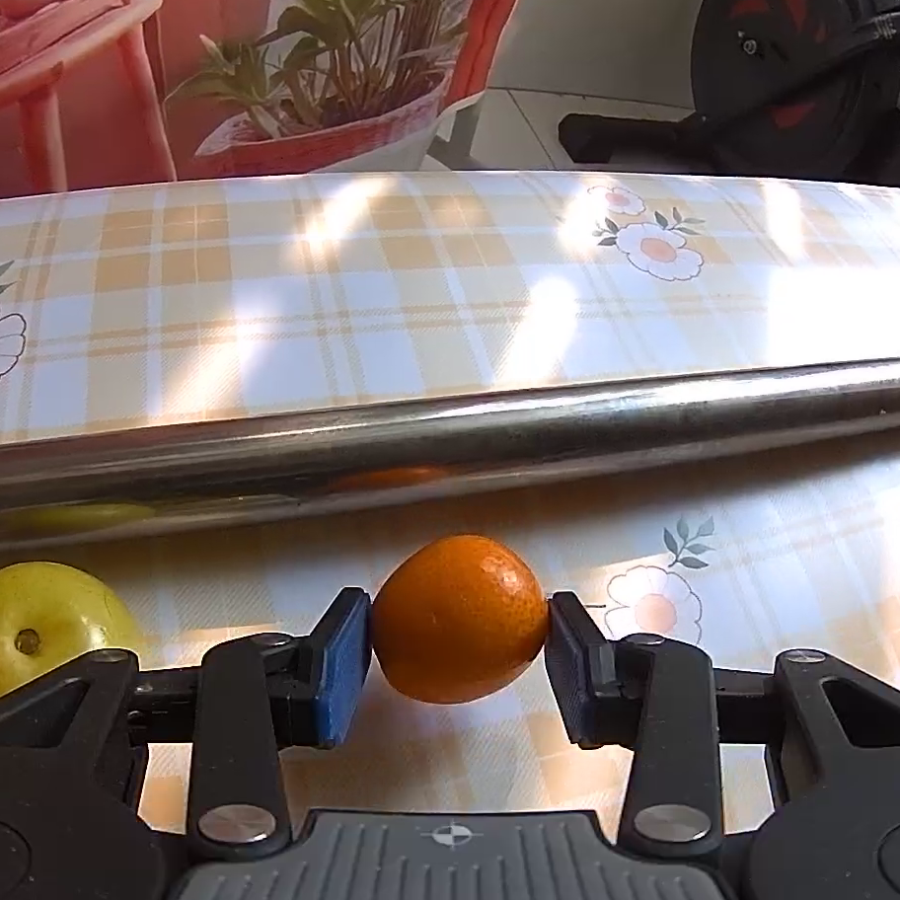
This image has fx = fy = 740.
1. Someone meant to say 'the right one' of the small round orange fruit at (x=459, y=617) and the yellow-green round fruit at (x=26, y=617), as the camera sees them, but said 'the left one' by mistake. Which did they intend, the small round orange fruit at (x=459, y=617) or the yellow-green round fruit at (x=26, y=617)?
the small round orange fruit
2. To push the yellow-green round fruit at (x=26, y=617) toward the small round orange fruit at (x=459, y=617), which side of the yellow-green round fruit at (x=26, y=617) does my hand go on, right or left, from the camera's view?
left
